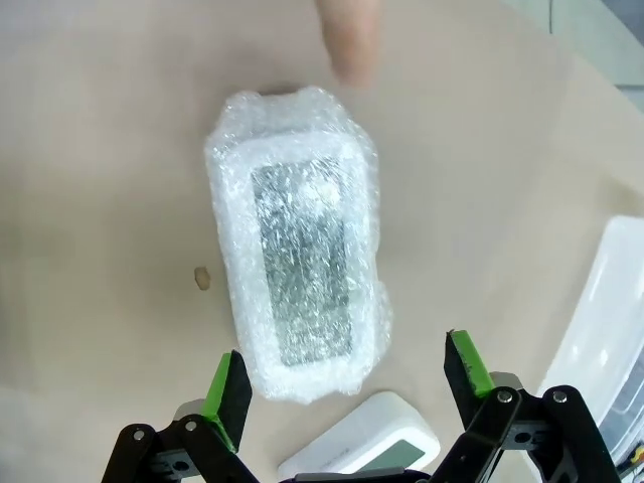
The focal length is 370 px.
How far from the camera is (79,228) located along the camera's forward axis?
191 millimetres

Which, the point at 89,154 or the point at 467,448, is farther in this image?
the point at 89,154

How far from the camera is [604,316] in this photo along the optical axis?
0.27 metres

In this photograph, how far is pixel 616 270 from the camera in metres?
0.27

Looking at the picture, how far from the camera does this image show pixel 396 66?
206mm

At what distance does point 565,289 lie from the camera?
30.2cm

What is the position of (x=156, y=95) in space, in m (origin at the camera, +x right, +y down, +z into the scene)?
(-0.093, -0.085, 0.180)

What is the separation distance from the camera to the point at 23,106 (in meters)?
0.16

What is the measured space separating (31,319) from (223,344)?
0.15 metres

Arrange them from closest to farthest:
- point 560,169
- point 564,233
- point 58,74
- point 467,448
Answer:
point 467,448
point 58,74
point 560,169
point 564,233

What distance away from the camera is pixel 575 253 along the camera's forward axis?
0.955 ft

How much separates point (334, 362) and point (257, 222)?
3.58 inches

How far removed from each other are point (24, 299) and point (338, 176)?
228 mm

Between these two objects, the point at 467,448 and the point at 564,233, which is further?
the point at 564,233

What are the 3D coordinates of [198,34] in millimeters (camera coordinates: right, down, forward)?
(-69, -120, 174)

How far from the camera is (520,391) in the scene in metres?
0.09

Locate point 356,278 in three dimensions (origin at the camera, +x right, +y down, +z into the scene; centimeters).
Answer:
(1.8, 1.7, 18.5)

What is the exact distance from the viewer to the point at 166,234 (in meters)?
0.20

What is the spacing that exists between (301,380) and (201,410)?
3.97 inches

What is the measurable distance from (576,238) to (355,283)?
0.25 m

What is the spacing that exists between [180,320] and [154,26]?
184mm

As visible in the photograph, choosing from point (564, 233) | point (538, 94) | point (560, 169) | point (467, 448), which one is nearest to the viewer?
point (467, 448)

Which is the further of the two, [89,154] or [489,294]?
[489,294]
